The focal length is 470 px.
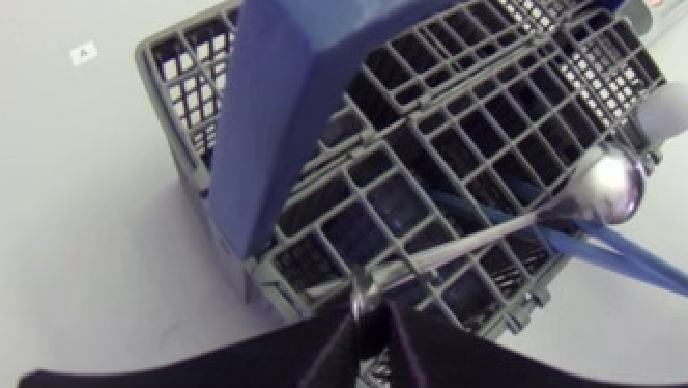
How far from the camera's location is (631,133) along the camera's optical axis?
17.9 centimetres

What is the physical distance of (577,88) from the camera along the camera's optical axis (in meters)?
0.177

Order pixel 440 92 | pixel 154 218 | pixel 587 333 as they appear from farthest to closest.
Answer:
pixel 587 333 > pixel 154 218 > pixel 440 92

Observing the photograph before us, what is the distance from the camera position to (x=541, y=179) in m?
0.160

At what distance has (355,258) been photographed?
129 mm

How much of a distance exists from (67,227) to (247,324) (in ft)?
0.380

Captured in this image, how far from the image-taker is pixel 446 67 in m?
0.164

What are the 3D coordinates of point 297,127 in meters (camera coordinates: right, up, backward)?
(-0.007, 0.010, -0.070)

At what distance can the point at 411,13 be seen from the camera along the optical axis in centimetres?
6.0

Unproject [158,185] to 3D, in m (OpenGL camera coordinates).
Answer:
(-0.105, 0.005, -0.251)

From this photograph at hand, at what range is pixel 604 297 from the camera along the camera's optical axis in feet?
0.937

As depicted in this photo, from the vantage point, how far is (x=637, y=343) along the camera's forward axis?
0.279 metres

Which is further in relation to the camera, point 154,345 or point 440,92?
point 154,345

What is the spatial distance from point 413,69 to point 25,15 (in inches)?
11.42

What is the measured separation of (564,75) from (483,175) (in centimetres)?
6.9

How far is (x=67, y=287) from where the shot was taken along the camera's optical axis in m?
0.220

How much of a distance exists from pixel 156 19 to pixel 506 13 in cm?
22.7

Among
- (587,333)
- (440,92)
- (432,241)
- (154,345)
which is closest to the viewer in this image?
(432,241)

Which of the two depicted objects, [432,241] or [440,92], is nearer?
[432,241]

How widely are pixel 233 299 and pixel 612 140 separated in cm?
20.0

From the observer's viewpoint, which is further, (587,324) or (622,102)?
(587,324)

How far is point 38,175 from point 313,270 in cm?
20.8

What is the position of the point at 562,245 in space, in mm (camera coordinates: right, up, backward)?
(73, -18, -144)
